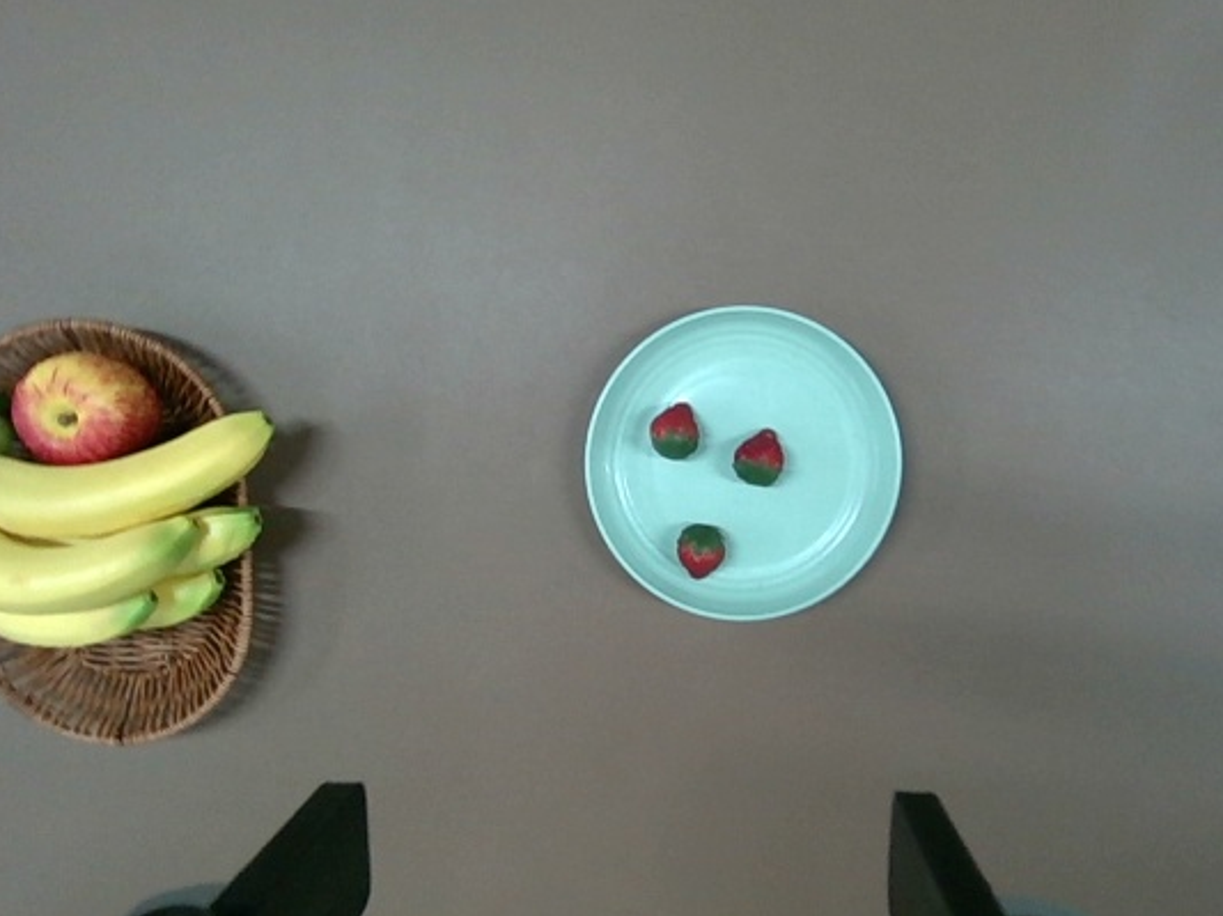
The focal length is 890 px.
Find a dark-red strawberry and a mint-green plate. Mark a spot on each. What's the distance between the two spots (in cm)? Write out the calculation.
Dark-red strawberry: at (671, 428), depth ≈ 55.0 cm
Mint-green plate: at (753, 368), depth ≈ 57.1 cm
Offset in the image plane ≈ 6.6 cm
Depth offset = 57.1 - 55.0 = 2.1 cm
Total distance = sqrt(offset in the image plane^2 + depth offset^2) = sqrt(6.6^2 + 2.1^2) = 6.9 cm
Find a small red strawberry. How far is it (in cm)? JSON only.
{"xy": [703, 542], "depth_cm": 56.6}
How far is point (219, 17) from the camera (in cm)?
55.7
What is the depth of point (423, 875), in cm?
63.4
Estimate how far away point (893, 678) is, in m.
0.601
